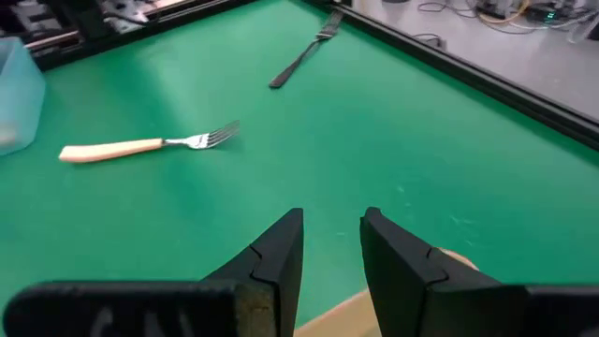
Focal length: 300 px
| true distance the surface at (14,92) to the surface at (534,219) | 22.9 inches |
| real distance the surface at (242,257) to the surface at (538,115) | 15.5 inches |
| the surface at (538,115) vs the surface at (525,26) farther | the surface at (525,26) |
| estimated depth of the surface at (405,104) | 15.0 inches |
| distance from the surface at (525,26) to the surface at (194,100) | 104.6 inches |
